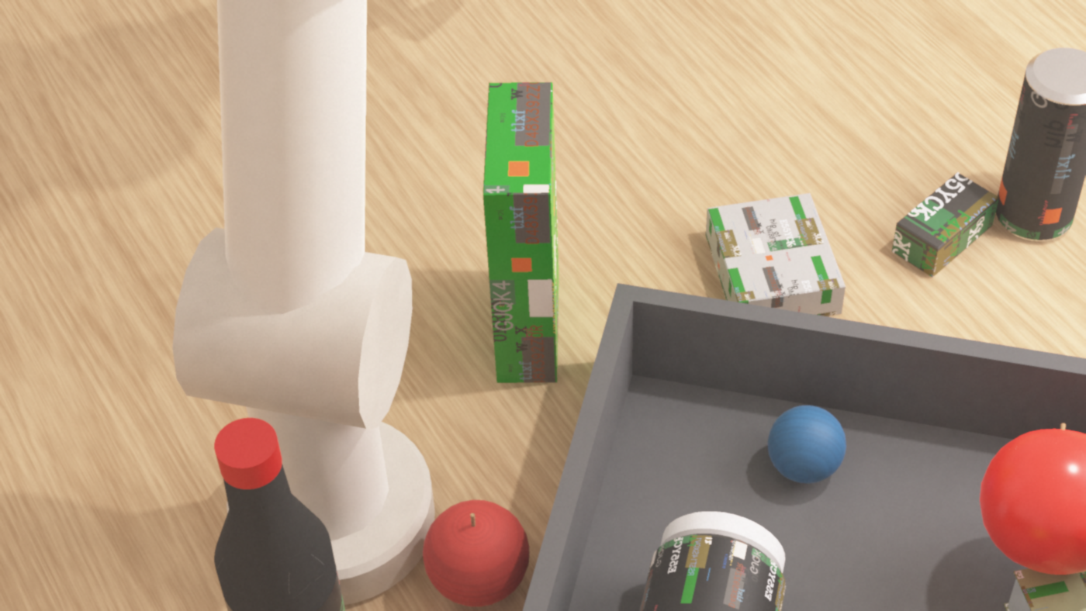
| distance from camera to the box seen at (522, 230) | 42.7 in |
| the ball seen at (807, 444) camera distance | 43.3 in |
| distance between the jar seen at (715, 566) and the ball seen at (807, 444) | 5.0 in |
| distance between the spot at (529, 220) and the box seen at (522, 230) | 0.4 in |
| viewer distance to the spot at (529, 220) | 42.5 in |
| distance between the spot at (660, 440) and the spot at (652, 607) | 6.8 in |
